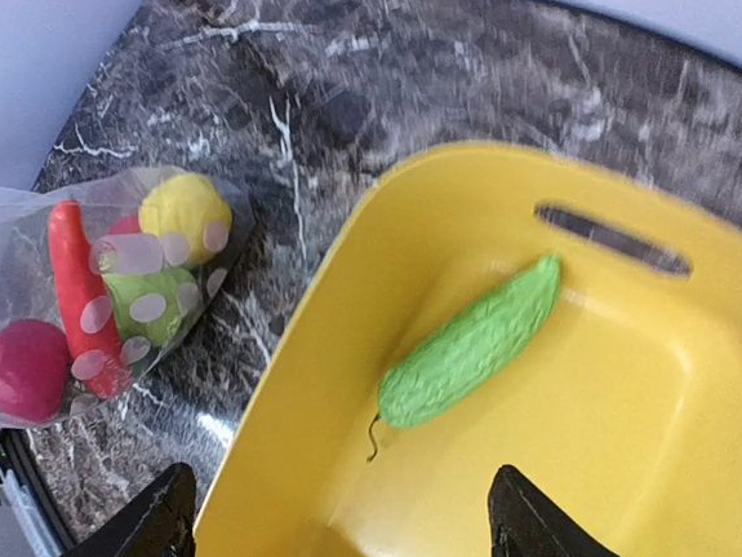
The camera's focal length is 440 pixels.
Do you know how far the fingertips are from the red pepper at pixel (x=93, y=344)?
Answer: Approximately 243mm
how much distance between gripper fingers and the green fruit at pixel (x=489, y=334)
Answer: Approximately 151mm
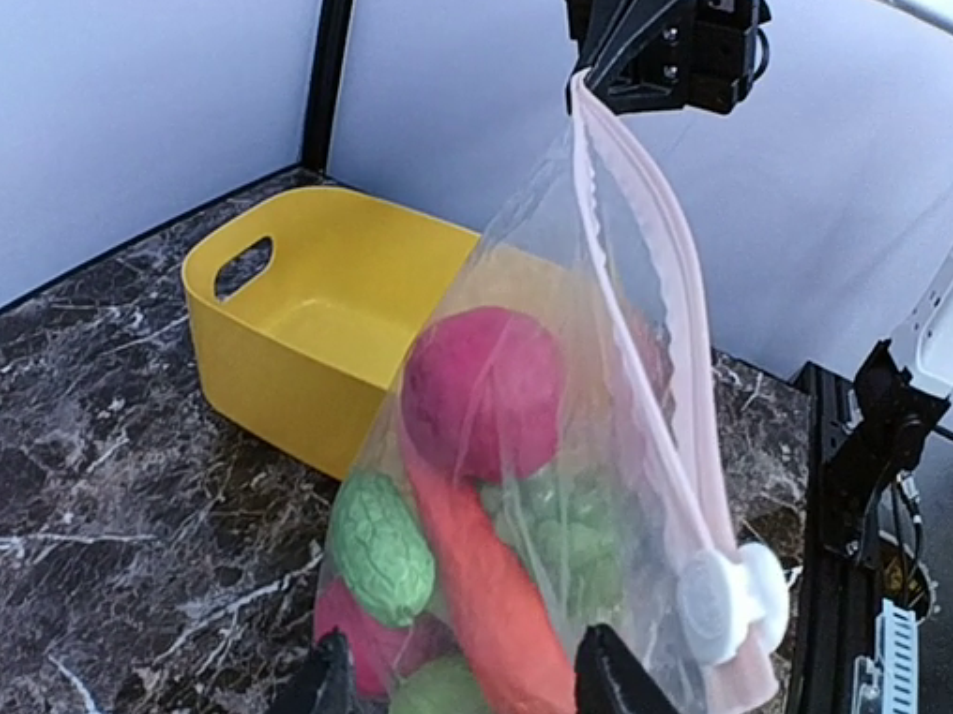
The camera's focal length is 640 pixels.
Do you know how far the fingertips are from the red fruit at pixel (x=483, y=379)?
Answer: Approximately 157mm
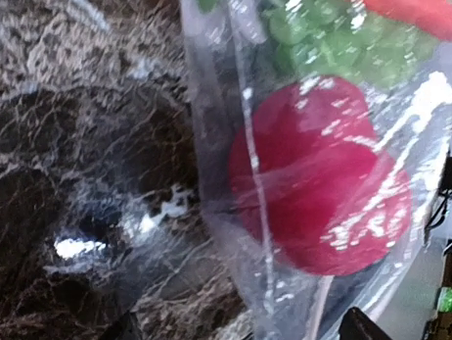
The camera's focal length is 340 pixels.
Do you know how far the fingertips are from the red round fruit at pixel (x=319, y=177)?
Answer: Approximately 53mm
